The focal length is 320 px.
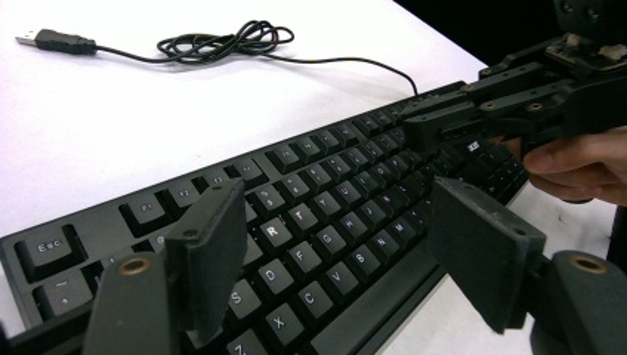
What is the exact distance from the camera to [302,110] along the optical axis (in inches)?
10.91

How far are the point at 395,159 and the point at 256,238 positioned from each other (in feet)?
0.407

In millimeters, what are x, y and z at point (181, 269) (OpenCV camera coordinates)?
(-28, 20, 68)

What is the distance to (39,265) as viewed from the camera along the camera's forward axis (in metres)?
0.121

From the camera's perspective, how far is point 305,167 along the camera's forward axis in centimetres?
20.4

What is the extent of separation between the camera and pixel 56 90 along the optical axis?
205mm

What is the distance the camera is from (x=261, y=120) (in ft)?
0.820

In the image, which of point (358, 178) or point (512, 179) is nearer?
point (358, 178)

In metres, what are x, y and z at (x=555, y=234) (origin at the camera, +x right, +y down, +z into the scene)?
(0.210, 0.049, 0.276)

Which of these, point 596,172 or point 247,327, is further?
point 596,172

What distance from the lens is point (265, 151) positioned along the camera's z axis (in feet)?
0.660

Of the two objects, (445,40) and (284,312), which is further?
(445,40)

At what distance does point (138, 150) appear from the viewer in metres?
0.196

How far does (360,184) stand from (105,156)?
15.4 cm

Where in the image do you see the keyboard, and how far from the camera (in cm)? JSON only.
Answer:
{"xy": [333, 200], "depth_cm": 19.0}

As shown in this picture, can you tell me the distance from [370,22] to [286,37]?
0.176 meters

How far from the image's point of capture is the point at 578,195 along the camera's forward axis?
0.212 metres

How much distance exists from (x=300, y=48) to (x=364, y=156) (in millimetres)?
180
